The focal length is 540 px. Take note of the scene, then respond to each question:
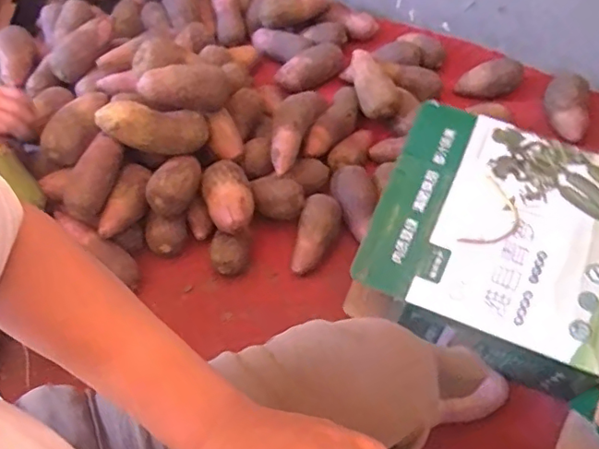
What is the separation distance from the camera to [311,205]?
97.6cm

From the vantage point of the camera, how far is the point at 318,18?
1.36 m

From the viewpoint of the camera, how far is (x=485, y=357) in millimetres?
822

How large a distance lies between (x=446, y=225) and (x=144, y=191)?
496 millimetres

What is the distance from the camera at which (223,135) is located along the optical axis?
38.63 inches

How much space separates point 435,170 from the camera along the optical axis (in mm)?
882

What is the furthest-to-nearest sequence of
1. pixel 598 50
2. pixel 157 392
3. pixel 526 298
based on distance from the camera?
pixel 598 50 > pixel 526 298 > pixel 157 392

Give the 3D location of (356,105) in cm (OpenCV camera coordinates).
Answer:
(10.5, -23.7, 115.5)

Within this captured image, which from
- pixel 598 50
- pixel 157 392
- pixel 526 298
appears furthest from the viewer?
pixel 598 50

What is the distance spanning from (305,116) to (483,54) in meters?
0.48

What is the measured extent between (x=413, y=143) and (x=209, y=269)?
39.7 cm

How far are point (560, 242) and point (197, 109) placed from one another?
1.962 feet

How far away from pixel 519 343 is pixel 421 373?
1.307 ft

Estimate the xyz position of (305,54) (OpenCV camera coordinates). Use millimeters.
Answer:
(1, -359, 1210)

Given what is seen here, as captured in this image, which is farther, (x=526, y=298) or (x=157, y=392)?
(x=526, y=298)

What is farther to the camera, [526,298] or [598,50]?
[598,50]

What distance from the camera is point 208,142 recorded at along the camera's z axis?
977 mm

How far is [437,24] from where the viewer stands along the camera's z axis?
52.68 inches

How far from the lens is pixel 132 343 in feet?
1.05

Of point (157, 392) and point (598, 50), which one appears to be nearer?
point (157, 392)

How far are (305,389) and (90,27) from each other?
887 mm

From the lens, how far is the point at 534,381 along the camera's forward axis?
32.60 inches

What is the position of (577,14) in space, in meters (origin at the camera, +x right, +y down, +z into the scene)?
(0.525, -0.402, 1.182)
